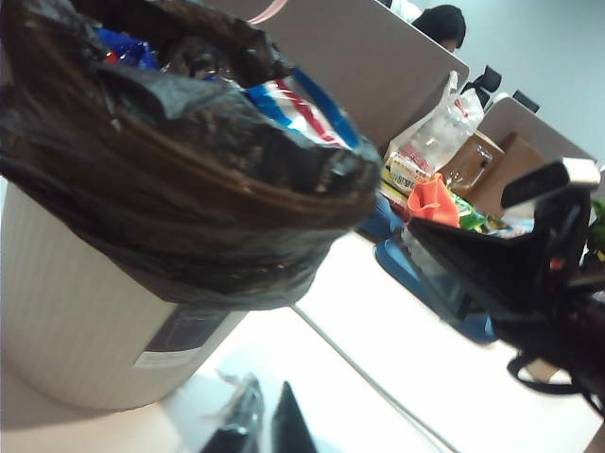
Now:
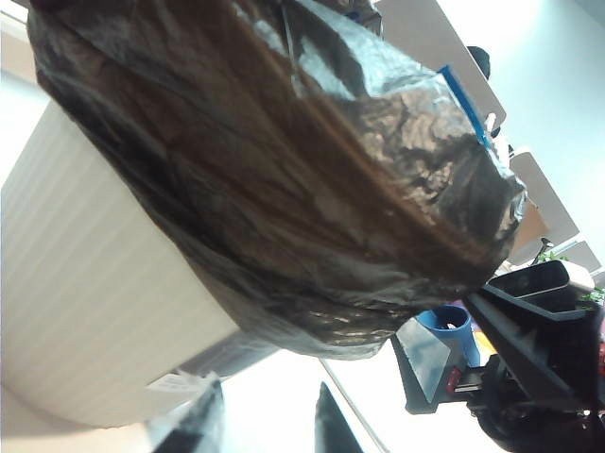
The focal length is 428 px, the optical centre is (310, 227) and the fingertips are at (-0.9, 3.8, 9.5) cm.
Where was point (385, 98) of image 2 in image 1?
[183, 117]
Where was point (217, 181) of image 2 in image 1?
[104, 199]
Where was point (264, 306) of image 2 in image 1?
[166, 277]
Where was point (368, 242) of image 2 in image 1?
[210, 214]
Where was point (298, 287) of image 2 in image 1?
[184, 258]
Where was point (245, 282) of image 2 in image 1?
[148, 264]
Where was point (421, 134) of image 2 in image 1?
[221, 133]
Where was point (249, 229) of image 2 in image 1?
[135, 226]
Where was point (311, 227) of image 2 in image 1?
[172, 214]
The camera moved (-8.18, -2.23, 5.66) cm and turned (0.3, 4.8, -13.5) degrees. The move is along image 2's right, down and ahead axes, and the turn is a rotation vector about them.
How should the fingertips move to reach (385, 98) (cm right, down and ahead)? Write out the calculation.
Same point in image 1: (183, 117)
Lens distortion: small
Without the rotation = (183, 117) rotated by (-0.3, -4.8, 13.5) degrees = (174, 85)
Parallax in x = 174 - 385 = -211 px
Pixels from centre = 174 - 310 = -136 px
Depth = (focal length * move right - pixels from centre * move ahead) / parallax = (428 * (-8.18) - (-136) * 5.66) / (-211) = (-3501.04 - (-769.76)) / (-211) = -2731.28 / (-211) = 12.9 cm
Right of the camera = (x - centre x) * depth / focal length = (385 - 310) * 12.9 / 428 = 2.3 cm
Down from the camera = (y - centre y) * depth / focal length = (98 - 227) * 12.9 / 428 = -3.9 cm
From the fingertips = (right, down, depth) - fingertips = (2.3, -3.9, 12.9) - (-0.9, 3.8, 9.5) = (3.2, -7.7, 3.4) cm
If I closed now, would that point be between the fingertips? no
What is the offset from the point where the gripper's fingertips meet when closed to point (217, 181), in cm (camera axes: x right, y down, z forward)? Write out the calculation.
Same point in image 1: (104, 199)
Lens distortion: small
Without the rotation = (104, 199) rotated by (-0.3, -4.8, 13.5) degrees = (71, 146)
Parallax in x = 71 - 217 = -146 px
Pixels from centre = 71 - 310 = -239 px
Depth = (focal length * move right - pixels from centre * move ahead) / parallax = (428 * (-8.18) - (-239) * 5.66) / (-146) = (-3501.04 - (-1352.74)) / (-146) = -2148.3 / (-146) = 14.7 cm
Right of the camera = (x - centre x) * depth / focal length = (217 - 310) * 14.7 / 428 = -3.2 cm
Down from the camera = (y - centre y) * depth / focal length = (181 - 227) * 14.7 / 428 = -1.6 cm
From the fingertips = (right, down, depth) - fingertips = (-3.2, -1.6, 14.7) - (-0.9, 3.8, 9.5) = (-2.3, -5.4, 5.2) cm
If I closed now, would that point be between the fingertips? no
